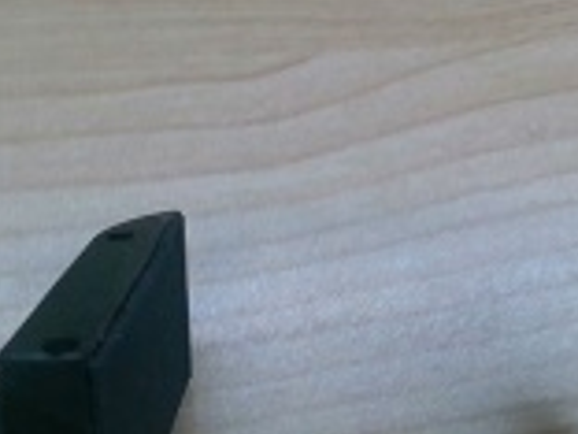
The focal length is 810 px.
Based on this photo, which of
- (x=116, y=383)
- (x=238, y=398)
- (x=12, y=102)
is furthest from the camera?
(x=12, y=102)

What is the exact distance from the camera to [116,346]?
0.073 meters

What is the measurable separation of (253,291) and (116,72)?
48 mm

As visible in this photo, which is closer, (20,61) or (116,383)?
(116,383)

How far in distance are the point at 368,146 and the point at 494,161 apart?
0.022 m

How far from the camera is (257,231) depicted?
0.127 meters

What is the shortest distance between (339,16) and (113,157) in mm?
50

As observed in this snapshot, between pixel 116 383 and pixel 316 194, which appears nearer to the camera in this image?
pixel 116 383

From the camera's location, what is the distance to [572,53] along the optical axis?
14.9cm

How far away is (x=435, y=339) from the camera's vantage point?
0.119 metres

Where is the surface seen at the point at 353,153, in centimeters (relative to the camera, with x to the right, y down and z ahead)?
(1.1, -1.1, 13.5)

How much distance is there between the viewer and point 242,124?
137mm

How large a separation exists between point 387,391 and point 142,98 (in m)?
0.064

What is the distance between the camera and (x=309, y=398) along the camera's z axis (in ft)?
0.374

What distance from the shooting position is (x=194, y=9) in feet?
0.489

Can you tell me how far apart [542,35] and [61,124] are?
0.293 ft

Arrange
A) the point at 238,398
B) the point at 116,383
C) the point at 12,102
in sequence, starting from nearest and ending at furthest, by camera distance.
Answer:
the point at 116,383 → the point at 238,398 → the point at 12,102

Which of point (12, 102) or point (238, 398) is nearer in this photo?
point (238, 398)

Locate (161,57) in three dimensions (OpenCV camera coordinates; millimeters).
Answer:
(-22, -28, 143)

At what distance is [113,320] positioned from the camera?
7.5 centimetres

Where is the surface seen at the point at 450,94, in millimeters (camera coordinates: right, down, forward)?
(29, -22, 143)

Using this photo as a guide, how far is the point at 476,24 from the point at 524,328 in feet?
0.201

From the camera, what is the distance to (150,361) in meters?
0.083
